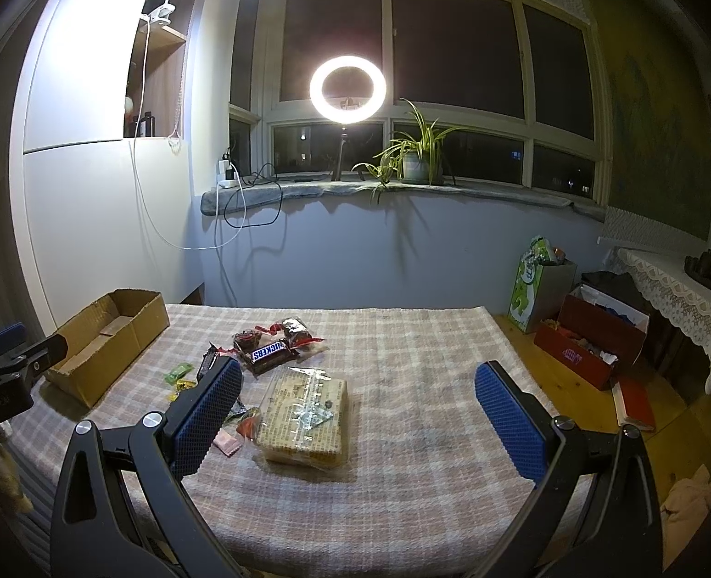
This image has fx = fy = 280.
Let me know how far beyond the spot at (250, 204) the spot at (229, 302) sits along the viewing direction.
Answer: about 15.2 cm
what's the real distance the spot at (579, 274) to the spot at (250, 204)
Answer: about 125.1 cm
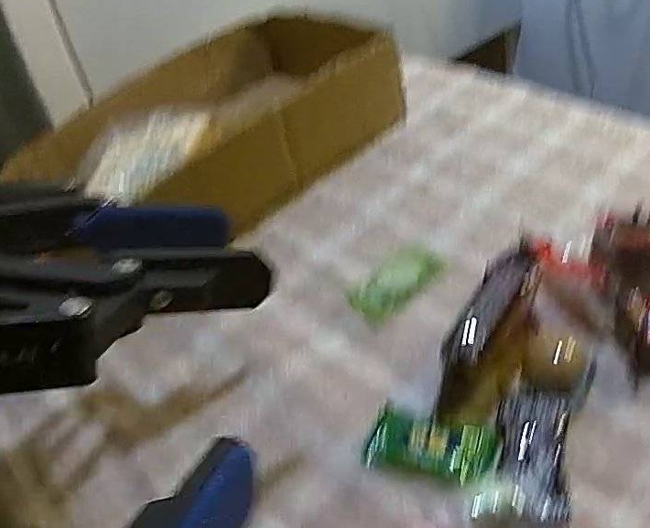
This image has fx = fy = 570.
what's the real distance the spot at (507, 144) to the spot at (150, 124)
Answer: about 24.1 cm
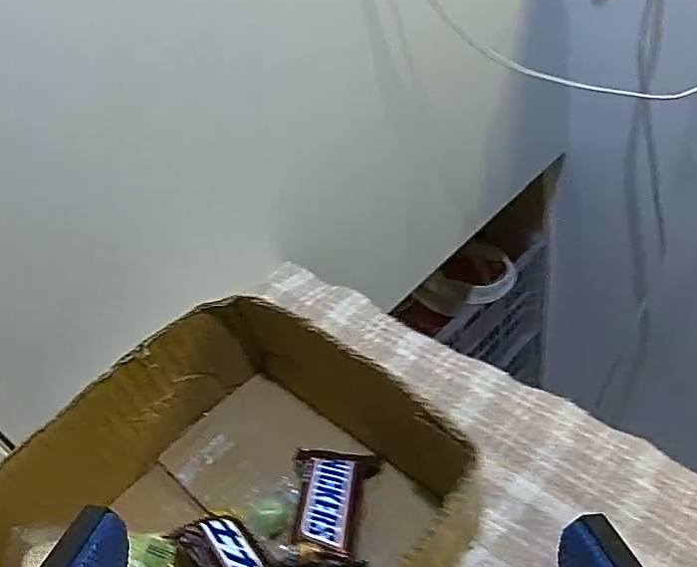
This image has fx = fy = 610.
what's the real distance the spot at (50, 28) to the spot at (215, 246)
Answer: about 17.8 cm
